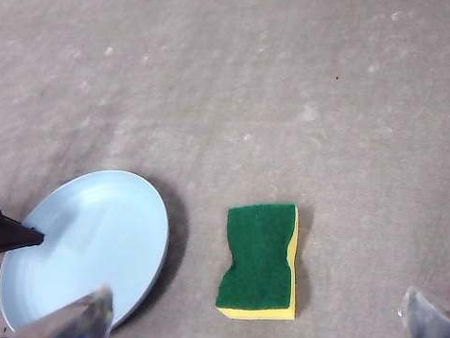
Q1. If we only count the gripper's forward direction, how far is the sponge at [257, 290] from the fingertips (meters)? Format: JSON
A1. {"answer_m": 0.198}

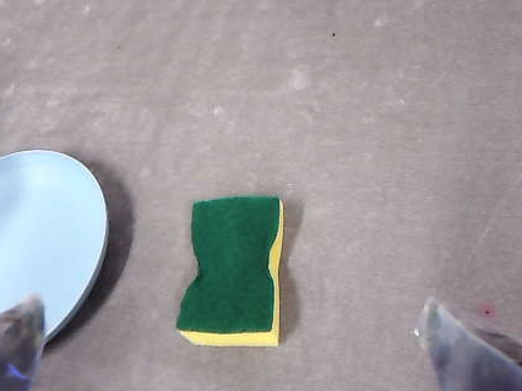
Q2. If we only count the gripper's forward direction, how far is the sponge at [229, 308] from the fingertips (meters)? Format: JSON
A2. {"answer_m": 0.198}

